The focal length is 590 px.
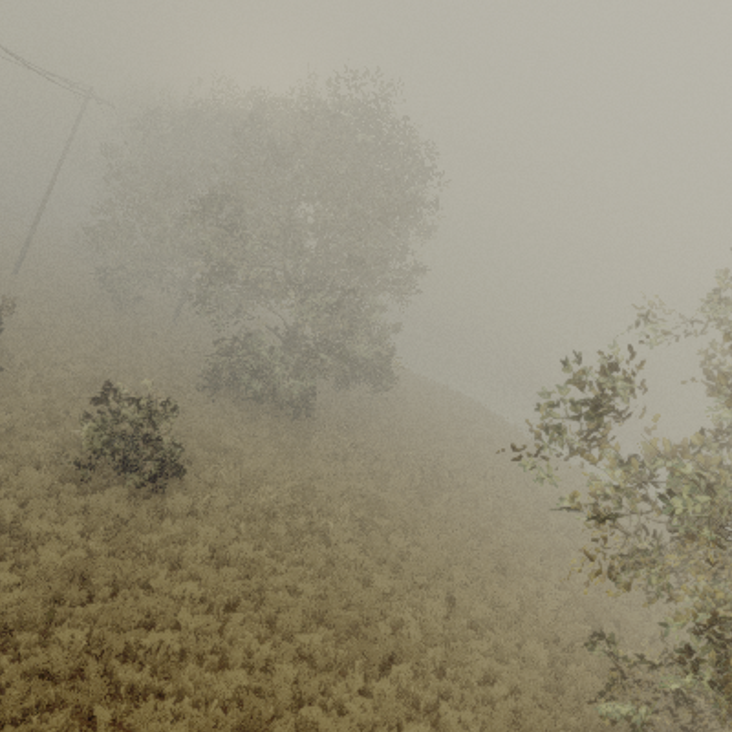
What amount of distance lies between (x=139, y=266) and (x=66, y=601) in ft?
94.1

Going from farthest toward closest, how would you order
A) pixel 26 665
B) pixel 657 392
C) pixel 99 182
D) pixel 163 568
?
pixel 657 392 > pixel 99 182 > pixel 163 568 > pixel 26 665

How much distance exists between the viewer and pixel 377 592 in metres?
14.2

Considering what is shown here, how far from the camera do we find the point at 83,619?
1135 centimetres

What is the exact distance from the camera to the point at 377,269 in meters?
29.9

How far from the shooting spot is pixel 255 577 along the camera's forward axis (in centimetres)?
1354

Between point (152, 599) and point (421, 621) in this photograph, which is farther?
point (421, 621)

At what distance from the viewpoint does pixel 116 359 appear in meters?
26.8

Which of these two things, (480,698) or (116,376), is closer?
(480,698)

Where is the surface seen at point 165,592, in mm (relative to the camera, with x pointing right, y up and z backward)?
(-4107, -4701, -12634)

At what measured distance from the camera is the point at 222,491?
55.7 feet

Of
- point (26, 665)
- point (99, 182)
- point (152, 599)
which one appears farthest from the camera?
point (99, 182)

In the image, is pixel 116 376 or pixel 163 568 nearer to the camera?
pixel 163 568

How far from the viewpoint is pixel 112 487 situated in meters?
15.7

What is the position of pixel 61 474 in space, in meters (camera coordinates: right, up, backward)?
(-7.90, -2.85, -16.08)

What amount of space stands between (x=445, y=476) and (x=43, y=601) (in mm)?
16930

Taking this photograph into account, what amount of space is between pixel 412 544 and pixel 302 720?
8.52m

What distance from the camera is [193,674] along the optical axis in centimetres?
1071

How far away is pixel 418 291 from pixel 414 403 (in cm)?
975

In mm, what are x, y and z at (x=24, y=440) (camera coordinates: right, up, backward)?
(-9580, -2092, -17455)

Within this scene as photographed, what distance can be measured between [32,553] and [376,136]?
1961 cm

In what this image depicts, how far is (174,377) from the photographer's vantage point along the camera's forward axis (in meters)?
26.7

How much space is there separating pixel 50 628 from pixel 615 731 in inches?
471
